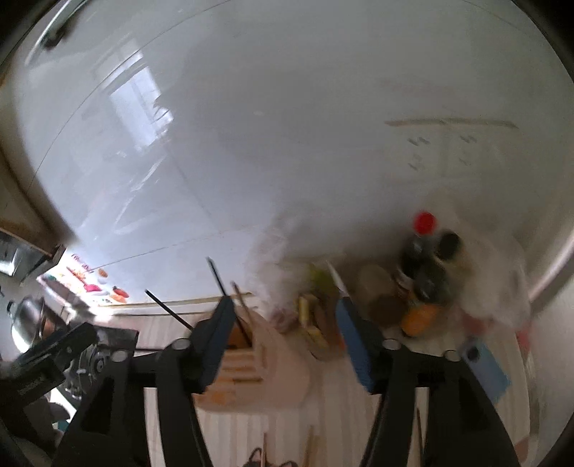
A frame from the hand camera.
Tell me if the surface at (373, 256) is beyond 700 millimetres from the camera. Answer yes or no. no
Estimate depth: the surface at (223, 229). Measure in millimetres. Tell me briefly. The range from the camera to the surface at (223, 229) is 360 millimetres.
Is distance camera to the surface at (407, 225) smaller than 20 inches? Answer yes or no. yes
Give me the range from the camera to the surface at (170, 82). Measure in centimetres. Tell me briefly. Looking through the camera, the surface at (170, 82) is about 18.9 centimetres away.
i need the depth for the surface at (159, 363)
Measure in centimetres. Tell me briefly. The surface at (159, 363) sits 6.1 centimetres from the camera.
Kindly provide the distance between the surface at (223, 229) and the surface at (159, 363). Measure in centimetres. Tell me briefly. The straight-line distance between the surface at (223, 229) and the surface at (159, 363) is 31.3 centimetres.
